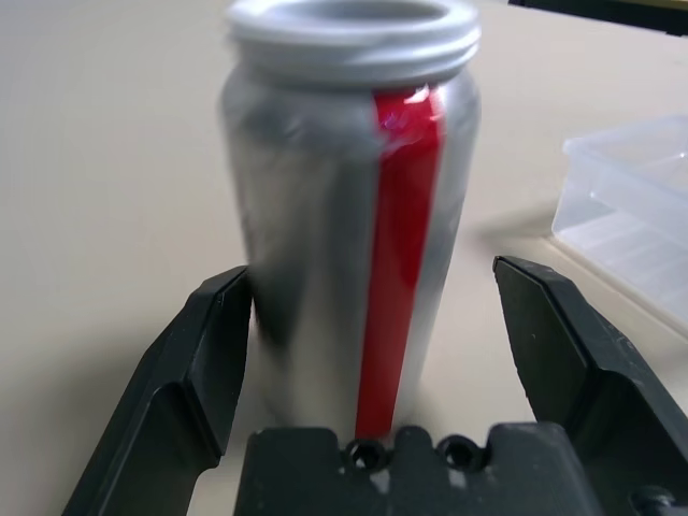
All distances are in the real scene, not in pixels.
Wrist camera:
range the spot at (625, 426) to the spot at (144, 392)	8.8 cm
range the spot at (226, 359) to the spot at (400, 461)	5.3 cm
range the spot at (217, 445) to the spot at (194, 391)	1.6 cm
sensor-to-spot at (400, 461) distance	6.1 cm
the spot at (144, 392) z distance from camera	7.6 cm
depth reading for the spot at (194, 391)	8.1 cm
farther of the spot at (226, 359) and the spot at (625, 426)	The spot at (226, 359)
